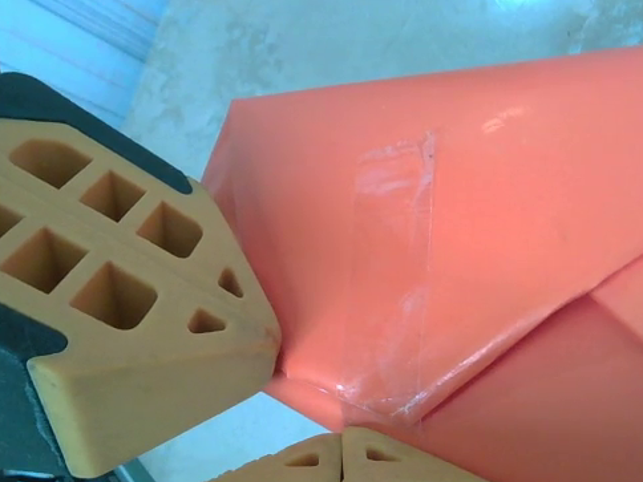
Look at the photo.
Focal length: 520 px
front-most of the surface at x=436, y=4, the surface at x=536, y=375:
The surface at x=536, y=375.
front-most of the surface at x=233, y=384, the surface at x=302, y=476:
The surface at x=302, y=476.
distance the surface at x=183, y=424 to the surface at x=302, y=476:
0.03 m.
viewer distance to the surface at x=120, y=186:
0.10 m.
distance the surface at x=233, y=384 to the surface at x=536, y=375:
0.05 m.
